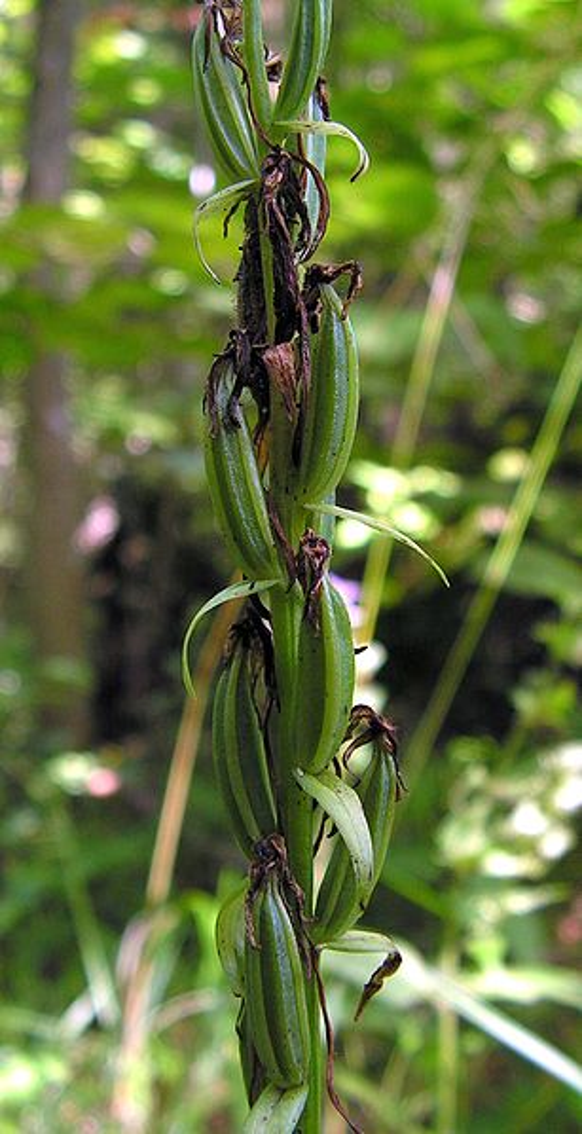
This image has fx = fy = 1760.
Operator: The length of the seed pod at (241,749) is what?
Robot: 0.6 inches
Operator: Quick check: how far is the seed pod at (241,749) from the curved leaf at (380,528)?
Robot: 0.8 inches
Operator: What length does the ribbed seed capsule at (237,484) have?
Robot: 0.6 inches
